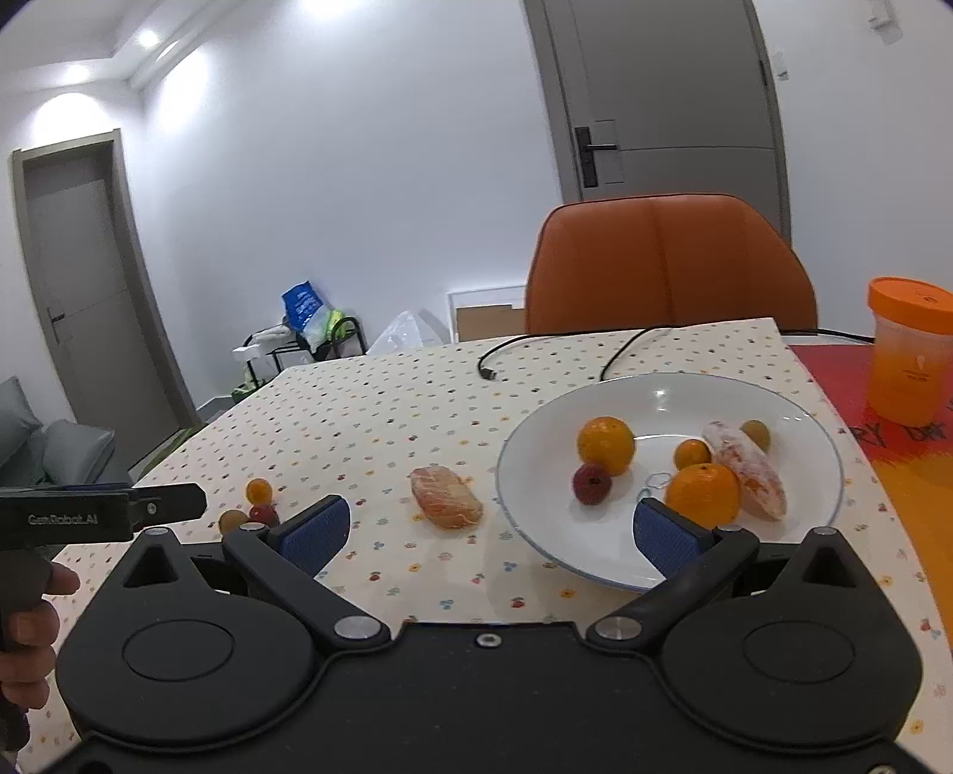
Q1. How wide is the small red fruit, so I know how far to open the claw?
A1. 24 millimeters

